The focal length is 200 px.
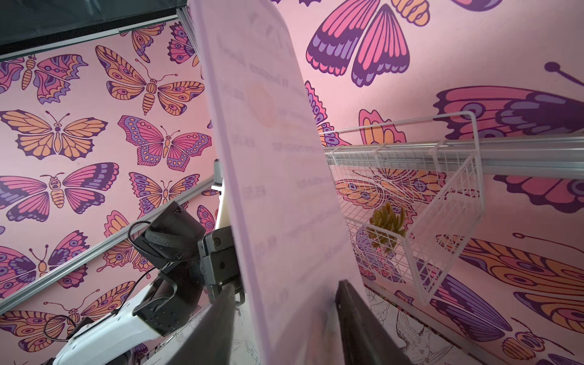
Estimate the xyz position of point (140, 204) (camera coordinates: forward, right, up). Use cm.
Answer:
(74.2, -53.0, -8.5)

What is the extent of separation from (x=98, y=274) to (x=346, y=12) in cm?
98.9

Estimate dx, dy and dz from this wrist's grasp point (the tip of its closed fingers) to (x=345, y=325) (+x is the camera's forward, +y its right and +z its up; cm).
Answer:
(-1.1, 2.3, -0.6)

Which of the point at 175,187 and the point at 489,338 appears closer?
the point at 489,338

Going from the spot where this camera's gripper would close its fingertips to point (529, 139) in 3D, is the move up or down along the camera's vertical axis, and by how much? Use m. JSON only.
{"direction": "up", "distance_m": 0.088}

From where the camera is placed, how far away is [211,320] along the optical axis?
7.1 centimetres

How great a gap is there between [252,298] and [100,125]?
0.880 metres

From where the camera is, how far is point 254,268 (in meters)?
0.065

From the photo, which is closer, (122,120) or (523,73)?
(523,73)

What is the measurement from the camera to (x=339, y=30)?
0.337 m

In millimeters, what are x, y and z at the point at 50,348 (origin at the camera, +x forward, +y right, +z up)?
(654, -752, -504)

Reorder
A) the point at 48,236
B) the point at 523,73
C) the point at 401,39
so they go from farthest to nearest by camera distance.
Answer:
the point at 48,236 > the point at 401,39 > the point at 523,73

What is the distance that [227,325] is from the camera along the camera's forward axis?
0.269ft

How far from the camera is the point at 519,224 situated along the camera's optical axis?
0.266 m

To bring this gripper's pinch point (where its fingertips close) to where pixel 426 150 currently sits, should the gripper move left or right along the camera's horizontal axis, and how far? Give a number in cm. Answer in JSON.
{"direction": "right", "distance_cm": 18.6}

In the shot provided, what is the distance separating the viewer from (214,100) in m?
0.070

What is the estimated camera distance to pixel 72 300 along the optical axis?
670mm

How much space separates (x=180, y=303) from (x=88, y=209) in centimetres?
65.6

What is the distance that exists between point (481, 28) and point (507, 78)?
0.056 m

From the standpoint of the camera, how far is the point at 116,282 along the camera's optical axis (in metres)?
0.723

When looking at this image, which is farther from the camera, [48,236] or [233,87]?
[48,236]

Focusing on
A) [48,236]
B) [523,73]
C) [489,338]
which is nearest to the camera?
[523,73]

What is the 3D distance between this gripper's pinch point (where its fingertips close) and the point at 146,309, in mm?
276

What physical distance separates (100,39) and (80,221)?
553mm

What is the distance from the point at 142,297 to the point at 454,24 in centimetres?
50.5

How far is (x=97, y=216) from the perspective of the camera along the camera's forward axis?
68.7 cm

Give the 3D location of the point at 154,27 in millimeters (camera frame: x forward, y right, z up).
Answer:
(721, -464, 495)
